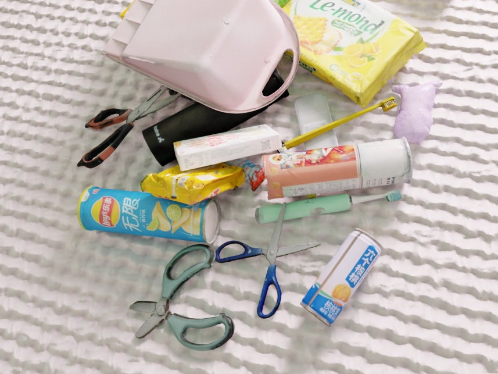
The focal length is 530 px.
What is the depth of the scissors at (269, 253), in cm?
78.9
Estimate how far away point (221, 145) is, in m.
0.82
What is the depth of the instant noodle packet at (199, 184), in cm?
80.8
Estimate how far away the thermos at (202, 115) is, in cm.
89.4
